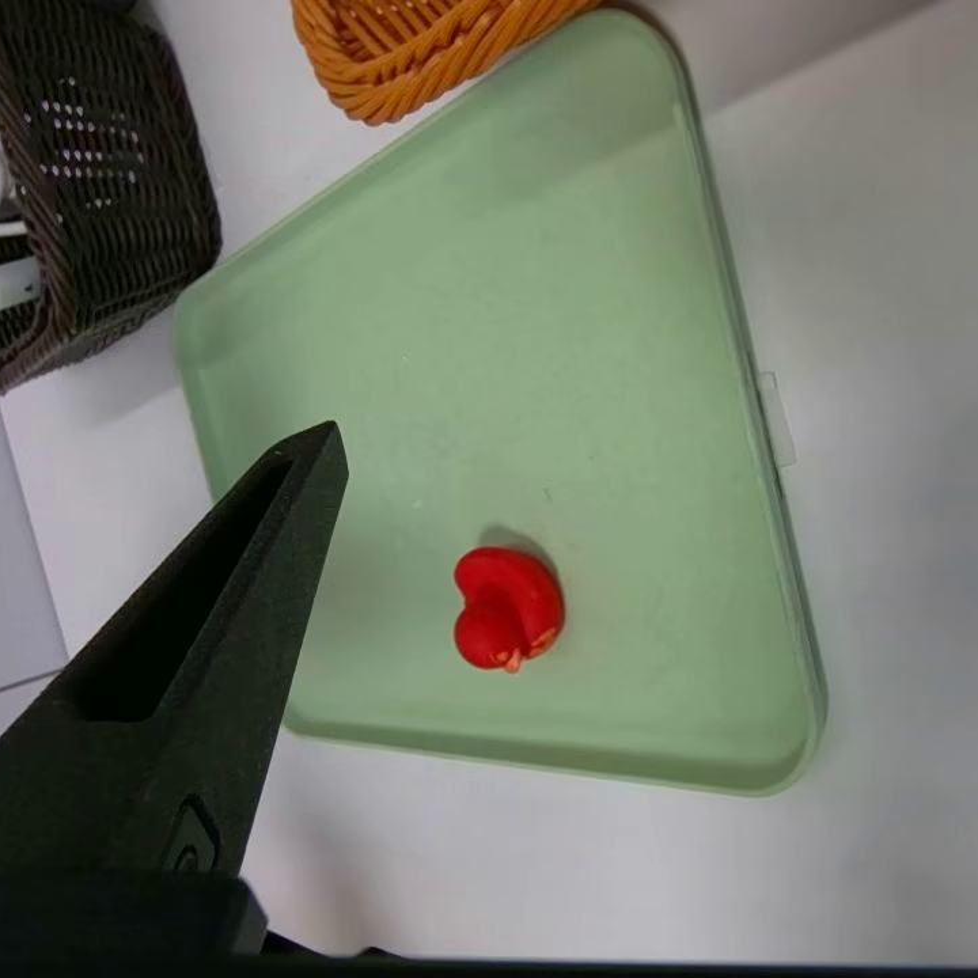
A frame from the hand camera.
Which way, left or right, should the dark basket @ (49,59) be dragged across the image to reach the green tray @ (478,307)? right
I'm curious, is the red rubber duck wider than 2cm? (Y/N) Y
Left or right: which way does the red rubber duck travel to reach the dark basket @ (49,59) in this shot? left
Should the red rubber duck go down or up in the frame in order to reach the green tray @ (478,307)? up
